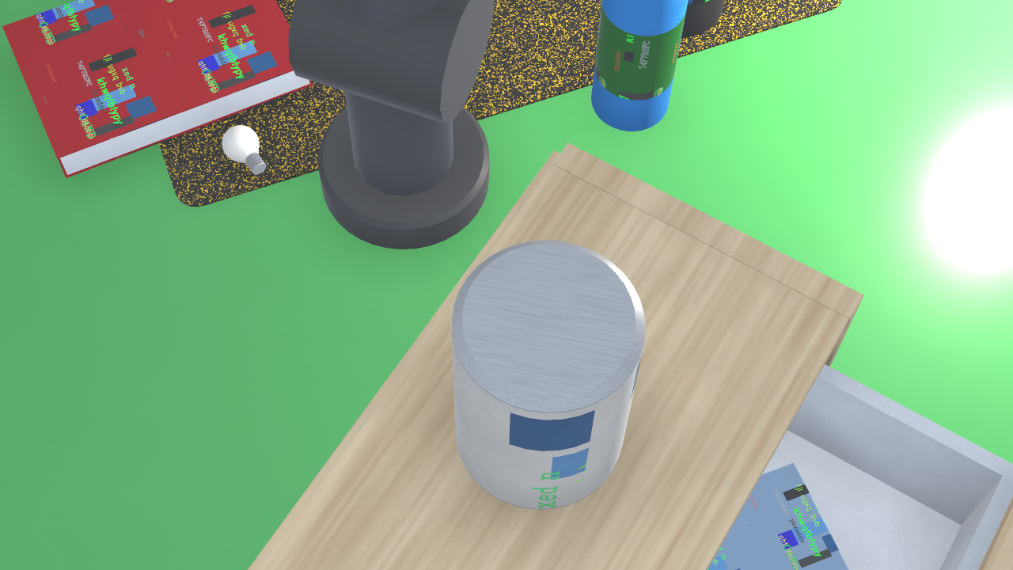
narrower than 1.3 inches, the can located at <544, 371>? Answer yes or no.
no
i need the depth for the can located at <544, 371>
Answer in inches.
21.5 inches
